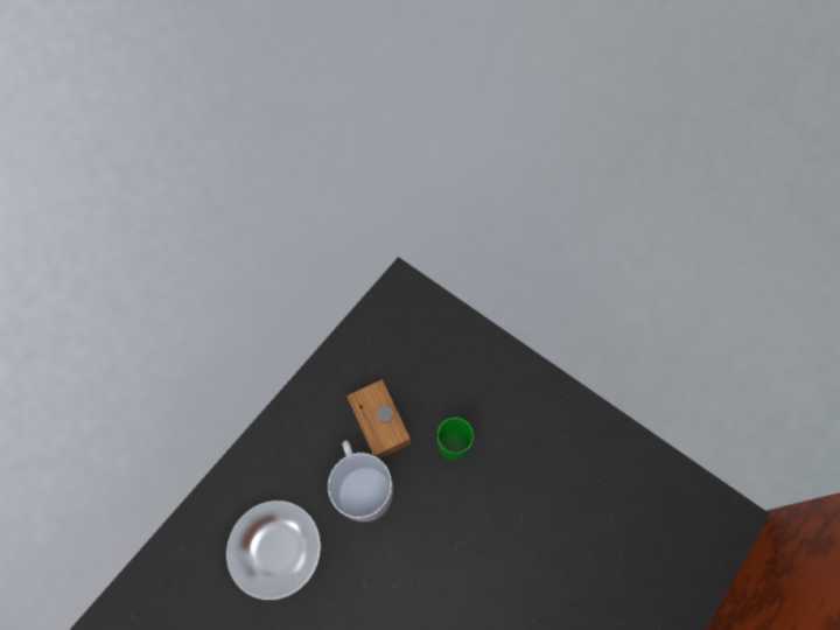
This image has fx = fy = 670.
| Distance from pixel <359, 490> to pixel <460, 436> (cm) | 19 |
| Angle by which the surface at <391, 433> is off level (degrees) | 0 |
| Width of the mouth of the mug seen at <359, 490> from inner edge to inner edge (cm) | 9 |
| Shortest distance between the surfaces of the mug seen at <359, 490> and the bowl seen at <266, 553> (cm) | 4 |
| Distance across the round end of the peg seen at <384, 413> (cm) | 3 |
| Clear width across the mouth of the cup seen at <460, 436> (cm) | 5 |
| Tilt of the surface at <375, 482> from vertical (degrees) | 90 |
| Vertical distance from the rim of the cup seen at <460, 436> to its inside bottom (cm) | 8 |
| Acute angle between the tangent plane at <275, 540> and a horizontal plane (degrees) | 0 |
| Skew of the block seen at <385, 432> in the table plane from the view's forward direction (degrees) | 24 |
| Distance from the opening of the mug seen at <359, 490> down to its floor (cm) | 10 |
